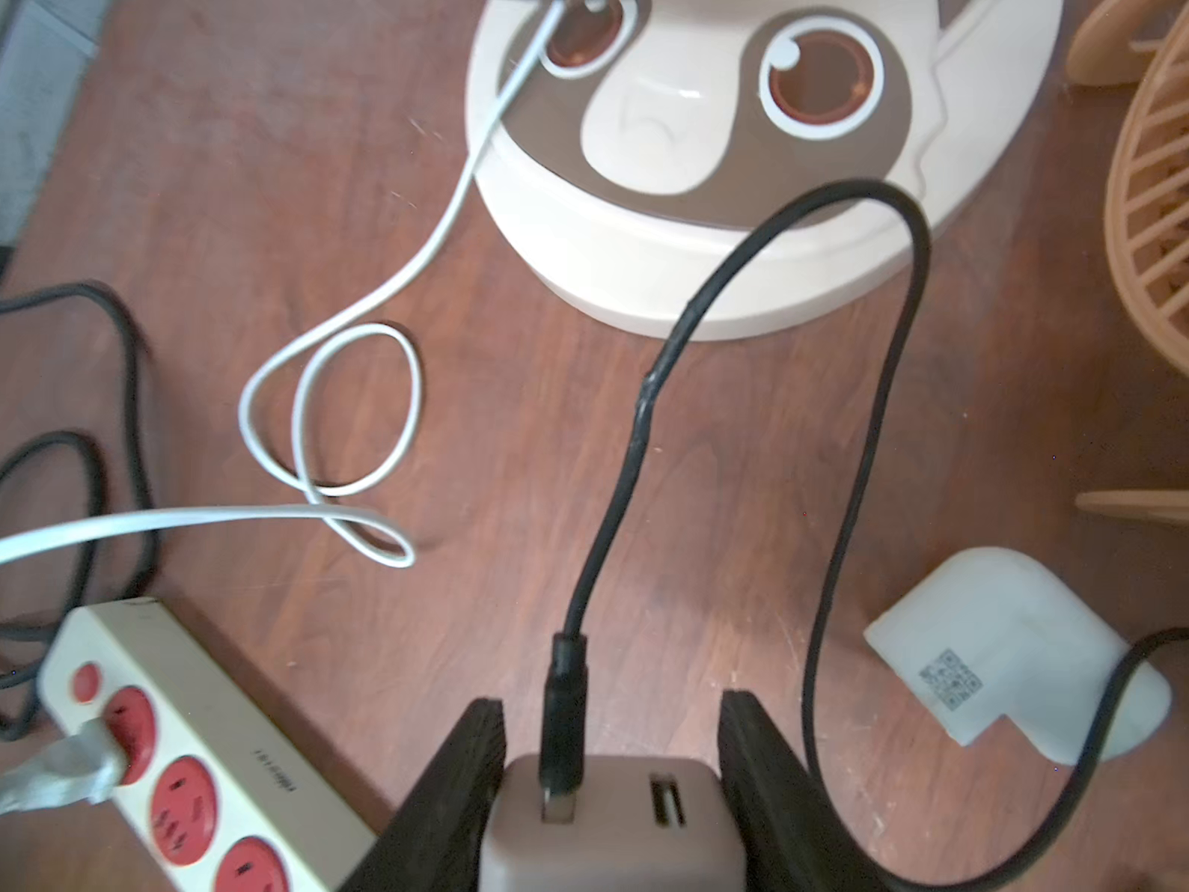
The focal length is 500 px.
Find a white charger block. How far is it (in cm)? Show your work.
Location: (991, 640)
Edge pixels: (942, 724), (1070, 590)
Size in pixels = √((1070 - 942)² + (724 - 590)²) = 185 px
Physical size ≈ 4.5 cm
Distance from the camera = focal length · physical size / size in pixels = 500 · 4.5 / 185 = 12.2 cm
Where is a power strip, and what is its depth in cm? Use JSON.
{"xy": [242, 824], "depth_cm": 19.9}
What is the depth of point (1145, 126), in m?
0.12
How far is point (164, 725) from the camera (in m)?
0.22
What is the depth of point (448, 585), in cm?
20.9
